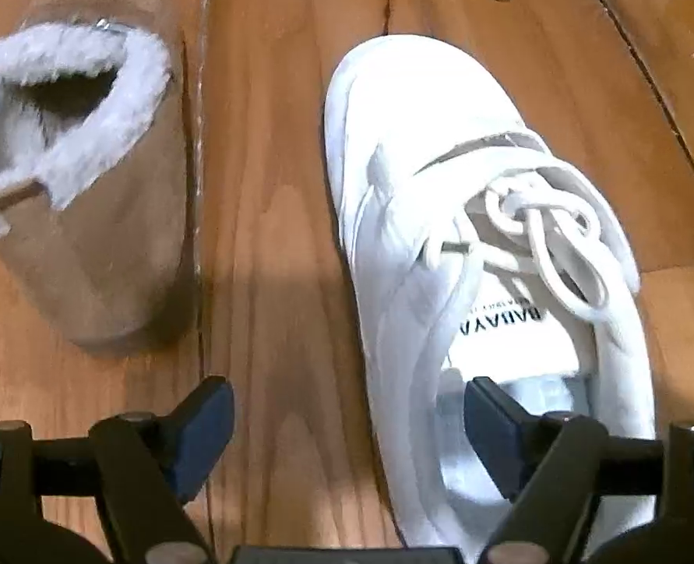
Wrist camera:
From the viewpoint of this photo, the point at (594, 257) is 6.5 inches away.
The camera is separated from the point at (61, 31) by 8.3 inches.
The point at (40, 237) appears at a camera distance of 6.9 inches.
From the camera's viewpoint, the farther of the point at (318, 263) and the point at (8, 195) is the point at (318, 263).
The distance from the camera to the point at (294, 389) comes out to 9.3 inches.
